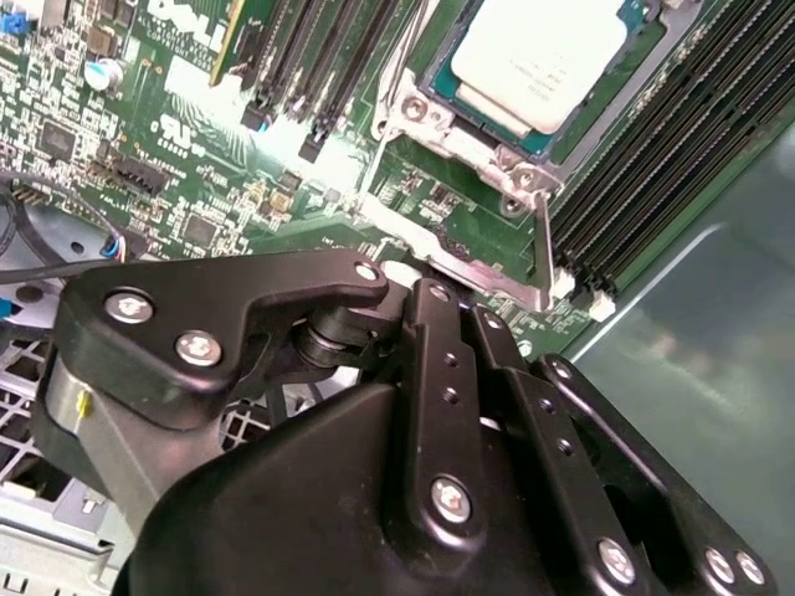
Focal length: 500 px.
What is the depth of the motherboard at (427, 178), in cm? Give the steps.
Real size ≈ 25.9 cm
Endpoints: (47, 178), (733, 178)
Size in pixels = 733 − 47 = 686 px
Distance = focal length × real size ÷ size in pixels = 500 × 25.9 ÷ 686 = 18.9 cm
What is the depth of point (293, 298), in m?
0.09
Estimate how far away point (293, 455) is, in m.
0.07
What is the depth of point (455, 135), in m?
0.17
